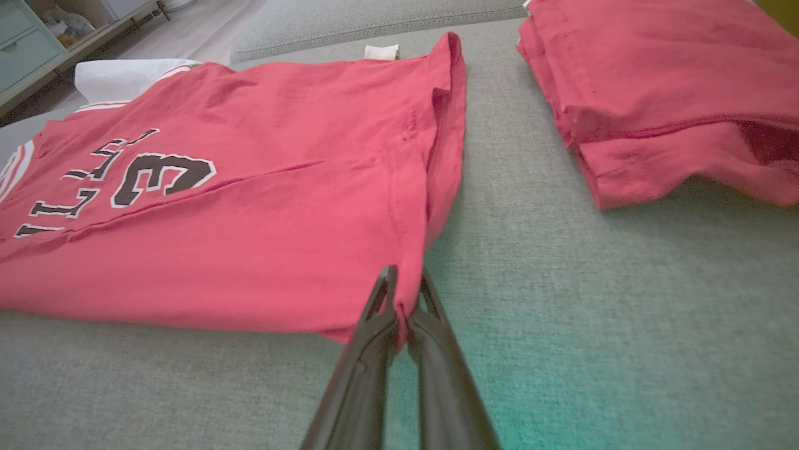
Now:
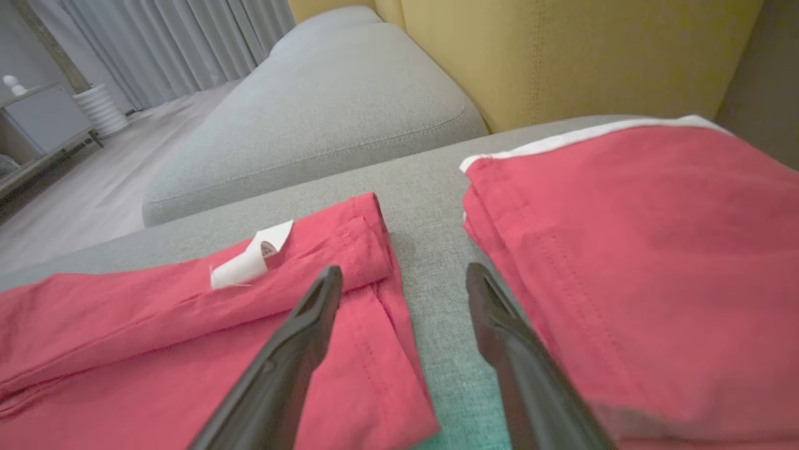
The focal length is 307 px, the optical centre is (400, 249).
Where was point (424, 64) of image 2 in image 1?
out of view
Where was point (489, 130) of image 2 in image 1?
hidden
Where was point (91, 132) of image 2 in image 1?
[158, 3]
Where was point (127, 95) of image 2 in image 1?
out of view
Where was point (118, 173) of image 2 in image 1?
[186, 47]
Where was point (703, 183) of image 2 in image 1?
[699, 16]
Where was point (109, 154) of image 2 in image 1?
[176, 27]
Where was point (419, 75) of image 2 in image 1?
out of view
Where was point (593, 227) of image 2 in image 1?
[606, 30]
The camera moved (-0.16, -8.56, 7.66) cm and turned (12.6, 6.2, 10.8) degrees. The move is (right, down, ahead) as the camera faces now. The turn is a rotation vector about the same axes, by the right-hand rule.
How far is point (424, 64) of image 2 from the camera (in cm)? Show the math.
Match in image 1: out of view, so can't triangulate
Estimated depth ≈ 58.5 cm
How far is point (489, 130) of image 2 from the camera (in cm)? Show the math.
Match in image 1: hidden, so can't triangulate
Estimated depth ≈ 48.1 cm
